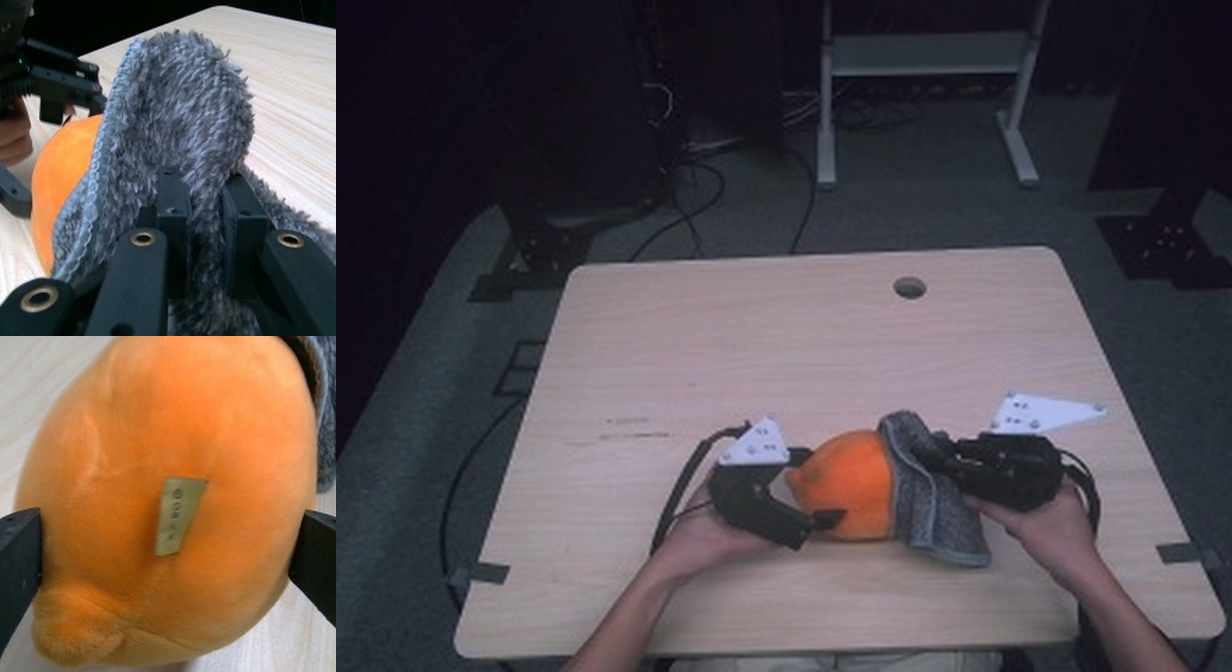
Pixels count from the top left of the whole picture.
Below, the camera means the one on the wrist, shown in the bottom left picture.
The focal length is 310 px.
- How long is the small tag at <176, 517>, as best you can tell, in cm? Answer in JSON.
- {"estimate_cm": 2.0}
